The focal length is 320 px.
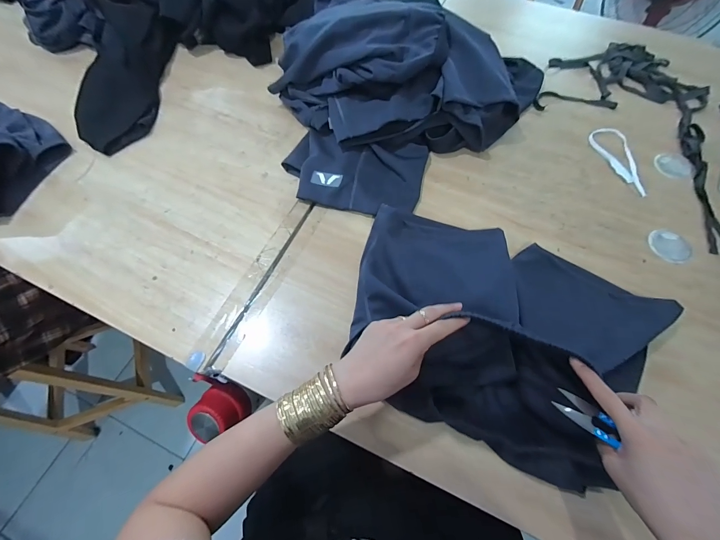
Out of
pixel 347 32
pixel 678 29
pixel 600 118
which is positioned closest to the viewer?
pixel 347 32

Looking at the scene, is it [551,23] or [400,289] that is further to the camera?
[551,23]

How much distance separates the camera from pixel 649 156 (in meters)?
0.63

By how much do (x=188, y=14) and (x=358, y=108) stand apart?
1.617 ft

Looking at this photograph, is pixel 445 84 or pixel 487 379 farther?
pixel 445 84

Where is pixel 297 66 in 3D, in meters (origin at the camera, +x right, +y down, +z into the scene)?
(-0.120, -0.391, 0.609)

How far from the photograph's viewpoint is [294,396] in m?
0.32

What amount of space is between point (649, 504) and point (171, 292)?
0.62 metres

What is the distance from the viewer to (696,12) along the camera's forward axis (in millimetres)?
1066

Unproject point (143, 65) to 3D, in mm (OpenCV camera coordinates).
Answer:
(-463, -438, 678)

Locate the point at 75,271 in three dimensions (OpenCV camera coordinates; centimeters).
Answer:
(-47.2, 0.2, 52.5)

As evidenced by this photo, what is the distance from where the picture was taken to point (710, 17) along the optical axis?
103.9 cm

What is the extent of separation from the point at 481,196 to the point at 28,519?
5.655 feet

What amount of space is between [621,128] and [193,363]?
92.8 centimetres

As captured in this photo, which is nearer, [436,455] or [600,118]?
[436,455]

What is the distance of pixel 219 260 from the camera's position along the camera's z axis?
53.4 cm

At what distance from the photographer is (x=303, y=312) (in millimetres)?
495

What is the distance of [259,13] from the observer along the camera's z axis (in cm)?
71.2

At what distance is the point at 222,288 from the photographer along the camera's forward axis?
0.51 meters

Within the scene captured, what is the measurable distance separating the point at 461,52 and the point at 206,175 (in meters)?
0.53

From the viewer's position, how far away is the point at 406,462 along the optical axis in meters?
0.41

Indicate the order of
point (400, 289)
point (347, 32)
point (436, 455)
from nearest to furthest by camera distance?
point (436, 455), point (400, 289), point (347, 32)

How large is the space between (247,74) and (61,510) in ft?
5.00
